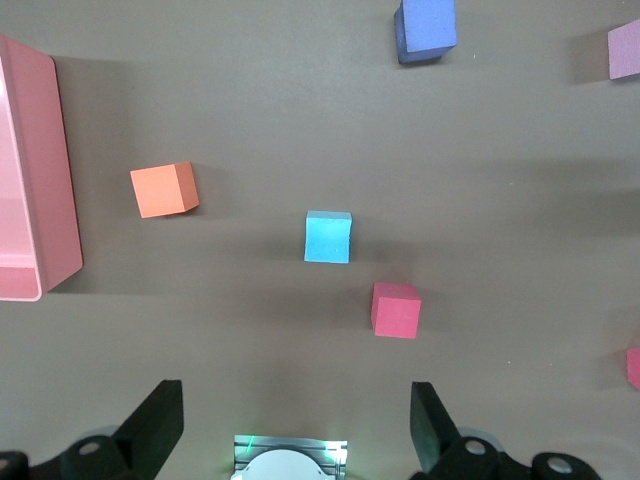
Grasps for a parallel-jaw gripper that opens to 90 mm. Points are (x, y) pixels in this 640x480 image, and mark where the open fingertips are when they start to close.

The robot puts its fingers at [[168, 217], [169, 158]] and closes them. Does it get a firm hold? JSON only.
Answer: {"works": true}

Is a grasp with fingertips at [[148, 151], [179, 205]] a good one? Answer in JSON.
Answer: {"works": false, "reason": "finger_hits_object"}

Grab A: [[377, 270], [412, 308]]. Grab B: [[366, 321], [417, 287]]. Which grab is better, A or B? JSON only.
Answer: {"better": "B", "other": "finger_hits_object"}

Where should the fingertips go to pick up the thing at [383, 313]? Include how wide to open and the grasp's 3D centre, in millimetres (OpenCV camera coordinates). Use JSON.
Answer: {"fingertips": [[367, 307], [421, 310]], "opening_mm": 80, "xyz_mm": [104, 94, 567]}

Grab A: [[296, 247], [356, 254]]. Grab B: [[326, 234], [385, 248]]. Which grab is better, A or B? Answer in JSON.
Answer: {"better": "A", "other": "finger_hits_object"}

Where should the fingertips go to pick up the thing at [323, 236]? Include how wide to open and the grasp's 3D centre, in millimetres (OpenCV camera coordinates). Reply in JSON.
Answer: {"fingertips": [[300, 234], [355, 237]], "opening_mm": 76, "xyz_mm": [7, -12, 537]}

